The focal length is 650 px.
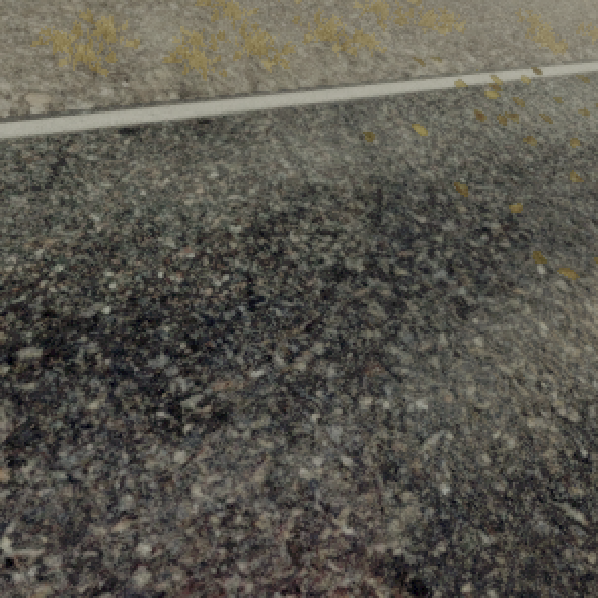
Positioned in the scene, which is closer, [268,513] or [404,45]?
[268,513]

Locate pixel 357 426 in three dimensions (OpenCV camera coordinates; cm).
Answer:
(29, 64, 346)

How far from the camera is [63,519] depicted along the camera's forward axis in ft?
9.07

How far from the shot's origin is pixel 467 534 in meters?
3.31

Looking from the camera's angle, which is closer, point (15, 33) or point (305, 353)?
point (305, 353)

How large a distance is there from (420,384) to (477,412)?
1.14 feet

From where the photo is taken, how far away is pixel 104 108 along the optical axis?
450 centimetres

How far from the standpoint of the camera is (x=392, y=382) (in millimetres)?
3697

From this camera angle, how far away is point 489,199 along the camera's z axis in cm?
502

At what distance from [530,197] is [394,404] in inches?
97.4

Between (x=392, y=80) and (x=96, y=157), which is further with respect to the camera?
(x=392, y=80)

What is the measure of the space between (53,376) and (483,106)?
456cm

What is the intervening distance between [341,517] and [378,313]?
49.9 inches

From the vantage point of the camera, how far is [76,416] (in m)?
3.03

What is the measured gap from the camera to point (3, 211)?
3596mm

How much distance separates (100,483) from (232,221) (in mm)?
1805

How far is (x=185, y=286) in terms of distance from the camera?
3.66 metres

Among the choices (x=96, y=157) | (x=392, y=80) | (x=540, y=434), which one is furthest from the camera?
(x=392, y=80)

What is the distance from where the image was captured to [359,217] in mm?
4449

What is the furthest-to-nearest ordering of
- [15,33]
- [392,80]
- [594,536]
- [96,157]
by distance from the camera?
1. [392,80]
2. [15,33]
3. [96,157]
4. [594,536]

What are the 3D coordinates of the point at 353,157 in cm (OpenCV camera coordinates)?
(41, -109, 486)

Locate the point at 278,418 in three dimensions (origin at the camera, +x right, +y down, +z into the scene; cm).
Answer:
(-11, 58, 335)

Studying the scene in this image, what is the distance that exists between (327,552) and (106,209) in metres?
2.24
